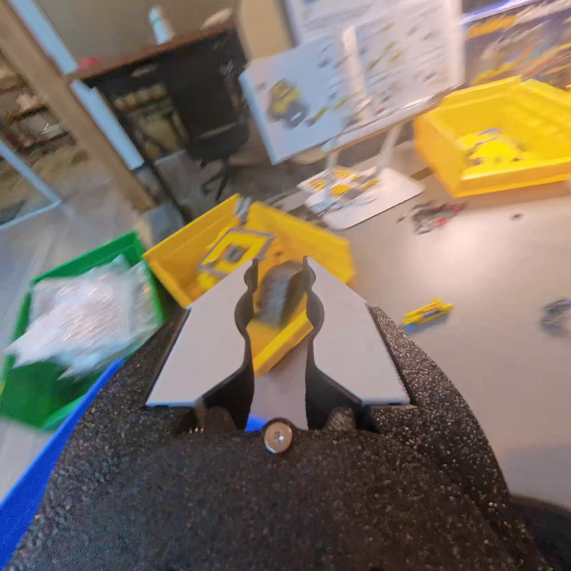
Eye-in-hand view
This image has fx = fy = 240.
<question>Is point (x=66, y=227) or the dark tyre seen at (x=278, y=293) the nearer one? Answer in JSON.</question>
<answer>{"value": "dark tyre seen at (x=278, y=293)"}</answer>
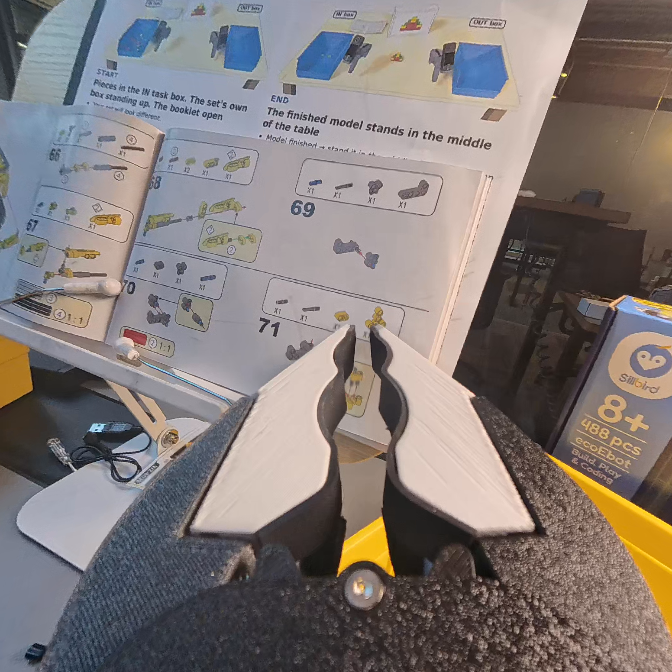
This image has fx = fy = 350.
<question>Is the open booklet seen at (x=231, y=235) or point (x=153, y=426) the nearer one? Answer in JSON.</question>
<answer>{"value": "open booklet seen at (x=231, y=235)"}</answer>
